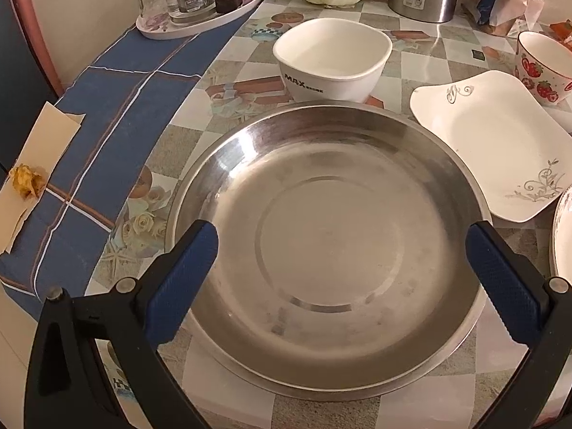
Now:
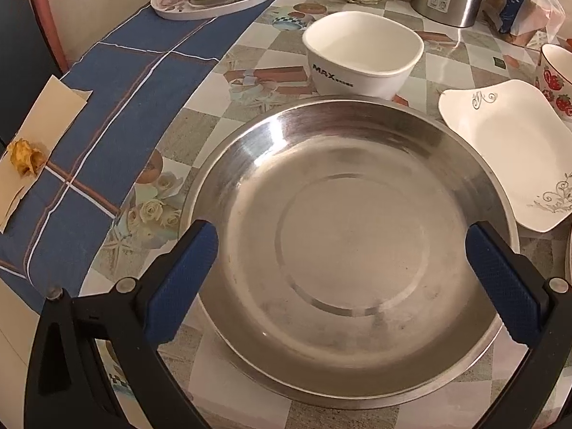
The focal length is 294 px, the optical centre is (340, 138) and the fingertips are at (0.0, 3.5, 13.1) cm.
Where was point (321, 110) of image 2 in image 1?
[294, 117]
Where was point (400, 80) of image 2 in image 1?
[370, 82]
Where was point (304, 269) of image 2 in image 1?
[283, 271]
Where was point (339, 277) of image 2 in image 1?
[317, 277]
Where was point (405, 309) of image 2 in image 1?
[382, 305]
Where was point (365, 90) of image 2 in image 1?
[335, 94]
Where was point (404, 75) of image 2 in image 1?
[373, 77]
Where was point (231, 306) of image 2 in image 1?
[215, 308]
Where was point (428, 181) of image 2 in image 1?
[401, 179]
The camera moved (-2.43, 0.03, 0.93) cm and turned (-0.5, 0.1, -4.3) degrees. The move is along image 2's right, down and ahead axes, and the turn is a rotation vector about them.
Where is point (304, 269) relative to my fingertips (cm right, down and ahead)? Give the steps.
Same point in image 1: (283, 271)
Lens distortion: too large to triangulate
Depth ≈ 18.6 cm
Right of the camera ≈ -2.5 cm
Down from the camera ≈ 9.0 cm
Offset = (right, down, depth) - fingertips = (-2.5, 9.0, 18.6) - (0.0, 3.5, 13.1) = (-2.5, 5.5, 5.5) cm
Between the fingers? no
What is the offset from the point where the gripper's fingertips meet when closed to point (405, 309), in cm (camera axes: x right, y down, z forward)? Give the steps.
Same point in image 1: (382, 305)
Lens distortion: too large to triangulate
Depth ≈ 17.1 cm
Right of the camera ≈ 4.4 cm
Down from the camera ≈ 11.5 cm
Offset = (right, down, depth) - fingertips = (4.4, 11.5, 17.1) - (0.0, 3.5, 13.1) = (4.4, 8.0, 4.0) cm
Between the fingers? no
